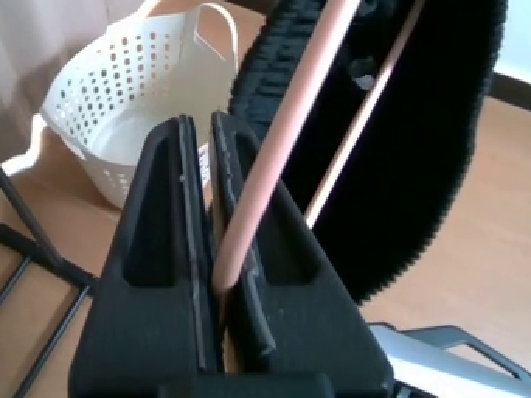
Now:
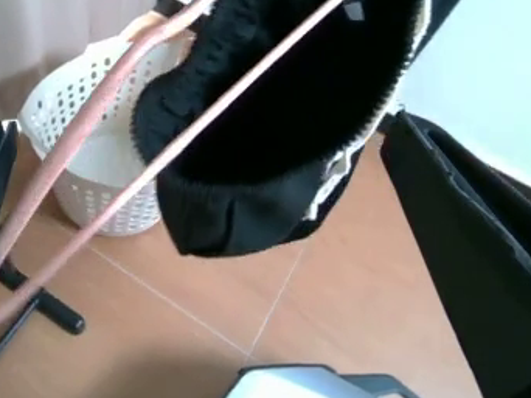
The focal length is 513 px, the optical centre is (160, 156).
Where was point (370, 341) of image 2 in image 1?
[433, 292]
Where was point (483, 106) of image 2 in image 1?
out of view
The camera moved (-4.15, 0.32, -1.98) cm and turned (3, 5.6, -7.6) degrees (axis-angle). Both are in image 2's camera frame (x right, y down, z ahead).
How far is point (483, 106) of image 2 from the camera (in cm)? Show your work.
Same point in image 1: out of view, so can't triangulate
Depth by eye ≈ 129.3 cm
